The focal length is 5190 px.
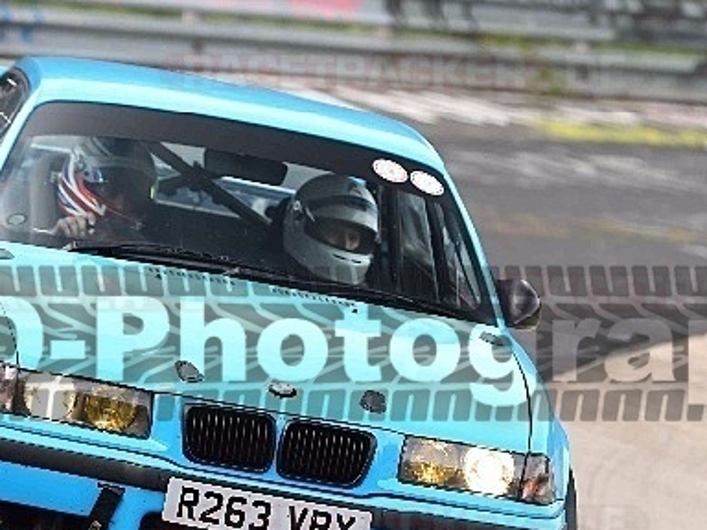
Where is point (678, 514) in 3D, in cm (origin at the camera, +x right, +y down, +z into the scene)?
(130, 100, 2076)

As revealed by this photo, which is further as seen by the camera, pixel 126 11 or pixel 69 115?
pixel 126 11

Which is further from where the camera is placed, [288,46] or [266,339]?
[288,46]

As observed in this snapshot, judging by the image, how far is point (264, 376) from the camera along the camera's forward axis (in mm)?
13812

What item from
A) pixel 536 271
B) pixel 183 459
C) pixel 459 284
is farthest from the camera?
pixel 536 271

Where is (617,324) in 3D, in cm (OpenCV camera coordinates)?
(135, 31, 2657)

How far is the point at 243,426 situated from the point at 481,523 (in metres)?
0.73

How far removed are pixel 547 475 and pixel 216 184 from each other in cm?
255

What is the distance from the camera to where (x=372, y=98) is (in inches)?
1466

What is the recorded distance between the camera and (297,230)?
16.0 meters

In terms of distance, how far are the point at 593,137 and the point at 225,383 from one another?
79.4ft

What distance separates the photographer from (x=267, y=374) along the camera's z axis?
1383cm

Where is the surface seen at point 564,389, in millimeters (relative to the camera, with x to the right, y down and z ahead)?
(958, 565, 23581)

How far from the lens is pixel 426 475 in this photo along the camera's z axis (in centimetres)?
1381

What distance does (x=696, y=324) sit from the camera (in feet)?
88.5

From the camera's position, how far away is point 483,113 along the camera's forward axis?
37951 millimetres

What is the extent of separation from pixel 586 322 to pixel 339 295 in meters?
11.2

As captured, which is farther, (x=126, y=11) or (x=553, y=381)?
(x=126, y=11)

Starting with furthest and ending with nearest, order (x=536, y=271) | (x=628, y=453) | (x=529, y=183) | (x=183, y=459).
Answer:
(x=529, y=183)
(x=536, y=271)
(x=628, y=453)
(x=183, y=459)

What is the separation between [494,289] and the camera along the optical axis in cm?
1642

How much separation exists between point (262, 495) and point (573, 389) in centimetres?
1030

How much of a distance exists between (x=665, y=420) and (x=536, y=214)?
806 centimetres

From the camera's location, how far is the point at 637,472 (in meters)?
21.6
